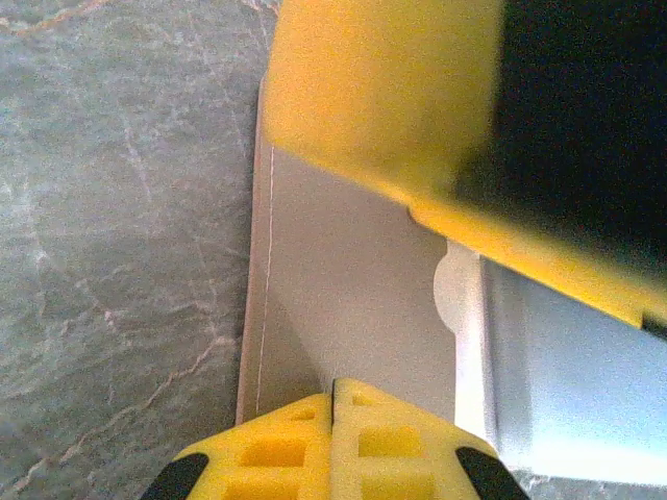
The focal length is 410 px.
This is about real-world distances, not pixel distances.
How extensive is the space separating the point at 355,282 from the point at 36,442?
73mm

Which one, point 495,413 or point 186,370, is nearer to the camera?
point 186,370

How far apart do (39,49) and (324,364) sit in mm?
91

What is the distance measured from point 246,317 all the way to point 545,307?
0.300ft

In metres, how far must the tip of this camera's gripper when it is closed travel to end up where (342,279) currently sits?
0.03

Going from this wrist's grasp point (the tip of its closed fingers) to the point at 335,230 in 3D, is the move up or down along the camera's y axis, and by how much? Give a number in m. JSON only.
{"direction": "up", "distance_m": 0.040}

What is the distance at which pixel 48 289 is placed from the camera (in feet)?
0.26

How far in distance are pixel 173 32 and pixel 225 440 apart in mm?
88

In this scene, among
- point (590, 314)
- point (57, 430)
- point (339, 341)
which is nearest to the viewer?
point (57, 430)

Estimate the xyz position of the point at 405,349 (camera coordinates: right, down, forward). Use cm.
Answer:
(2.0, 2.6, 10.8)

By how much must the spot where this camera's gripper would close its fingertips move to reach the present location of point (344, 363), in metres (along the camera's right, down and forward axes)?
(0.003, -0.007, 0.008)

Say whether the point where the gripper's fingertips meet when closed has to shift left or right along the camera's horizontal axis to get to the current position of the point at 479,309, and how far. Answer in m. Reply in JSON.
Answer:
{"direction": "right", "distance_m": 0.043}

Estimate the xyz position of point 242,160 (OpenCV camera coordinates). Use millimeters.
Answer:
(-21, -22, 98)

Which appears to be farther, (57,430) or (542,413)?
(542,413)

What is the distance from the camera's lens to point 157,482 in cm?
5.7

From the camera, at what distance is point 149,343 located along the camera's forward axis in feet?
0.28

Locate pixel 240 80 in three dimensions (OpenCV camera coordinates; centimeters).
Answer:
(-2.2, -4.2, 10.0)

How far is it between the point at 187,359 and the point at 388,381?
0.163 feet

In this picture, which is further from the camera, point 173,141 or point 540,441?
point 540,441

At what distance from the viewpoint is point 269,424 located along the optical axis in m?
0.07

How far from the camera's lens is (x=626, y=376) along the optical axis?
0.433ft

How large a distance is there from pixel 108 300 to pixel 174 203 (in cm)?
2.4

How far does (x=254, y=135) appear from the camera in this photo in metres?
0.10

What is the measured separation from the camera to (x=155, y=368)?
0.09m

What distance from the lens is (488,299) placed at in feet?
0.39

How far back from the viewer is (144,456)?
0.273ft

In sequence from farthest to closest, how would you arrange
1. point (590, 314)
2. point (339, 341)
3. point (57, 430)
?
point (590, 314), point (339, 341), point (57, 430)
